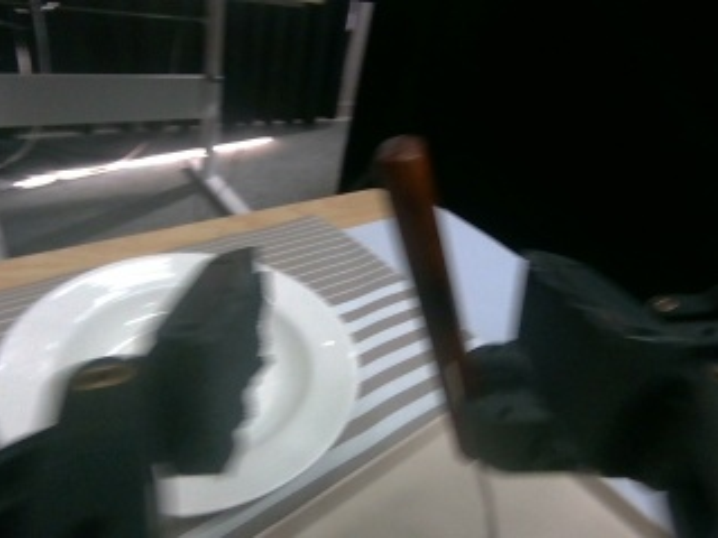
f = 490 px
How much greater is the camera distance to pixel x=438, y=512 than to pixel x=629, y=310? Round it. Tell me briefly.
It's 20 cm farther away.
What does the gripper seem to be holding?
Something with a brown, wood-like handle
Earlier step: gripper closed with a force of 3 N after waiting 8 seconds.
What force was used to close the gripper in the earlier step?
3 N
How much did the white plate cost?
Can't tell from the photo
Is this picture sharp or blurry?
Blurry, especially up close
camera to the handle at pixel x=427, y=263 distance pls
Round it. Tell me briefly.
About 11 cm.
